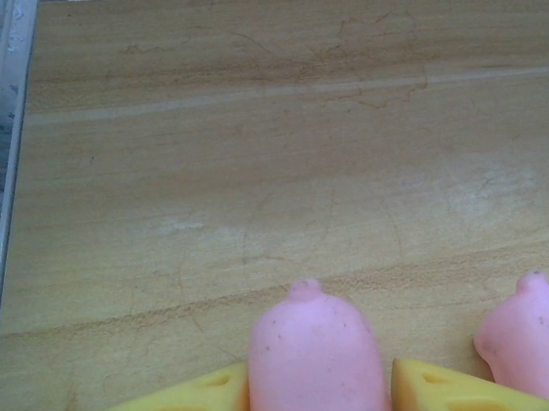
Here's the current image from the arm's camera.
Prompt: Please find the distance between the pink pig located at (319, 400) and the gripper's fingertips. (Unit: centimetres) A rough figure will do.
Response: 2 cm.

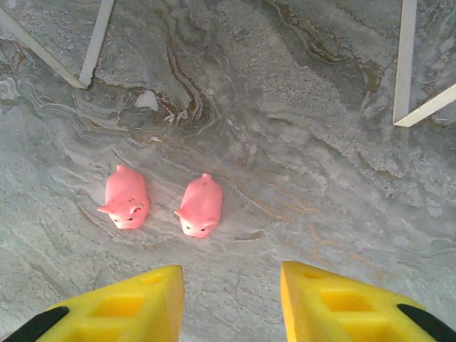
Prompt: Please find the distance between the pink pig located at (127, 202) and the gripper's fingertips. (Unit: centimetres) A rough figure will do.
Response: 14 cm.

